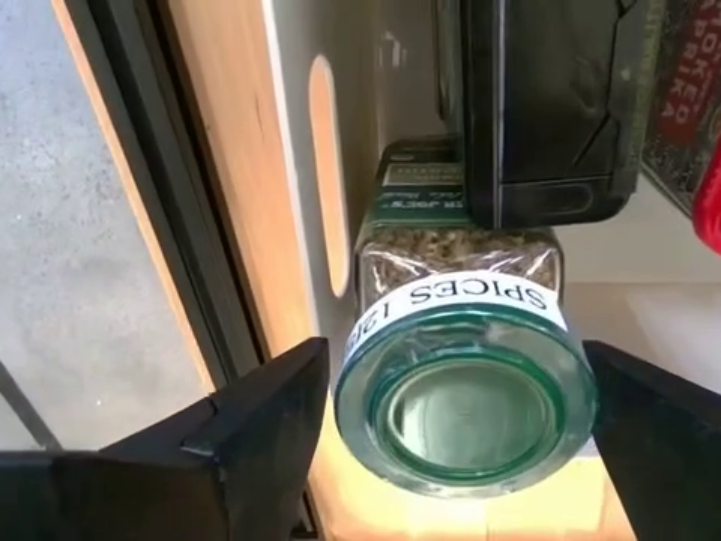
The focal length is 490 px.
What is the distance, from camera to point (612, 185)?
0.271 feet

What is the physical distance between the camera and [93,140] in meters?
1.093

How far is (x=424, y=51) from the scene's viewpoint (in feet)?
0.493

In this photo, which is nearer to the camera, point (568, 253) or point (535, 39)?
point (535, 39)

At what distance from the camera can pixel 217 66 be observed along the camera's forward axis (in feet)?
0.535

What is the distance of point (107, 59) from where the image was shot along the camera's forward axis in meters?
0.150

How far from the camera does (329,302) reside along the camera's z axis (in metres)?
0.120

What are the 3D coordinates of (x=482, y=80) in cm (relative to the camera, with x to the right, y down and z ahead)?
(2.0, -3.1, 7.8)

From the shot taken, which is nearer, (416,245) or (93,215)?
(416,245)

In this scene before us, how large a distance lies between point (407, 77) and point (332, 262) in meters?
0.069

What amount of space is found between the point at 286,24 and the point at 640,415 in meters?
0.090

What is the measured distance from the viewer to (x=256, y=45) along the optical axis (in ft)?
0.521

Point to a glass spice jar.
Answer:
[458, 374]

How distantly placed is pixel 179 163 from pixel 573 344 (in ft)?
0.453

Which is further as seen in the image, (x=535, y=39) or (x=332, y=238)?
(x=332, y=238)

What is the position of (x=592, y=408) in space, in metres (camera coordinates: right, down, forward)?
(0.040, 0.024, 0.080)

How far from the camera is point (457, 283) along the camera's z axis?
81mm

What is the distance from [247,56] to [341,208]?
2.74 inches
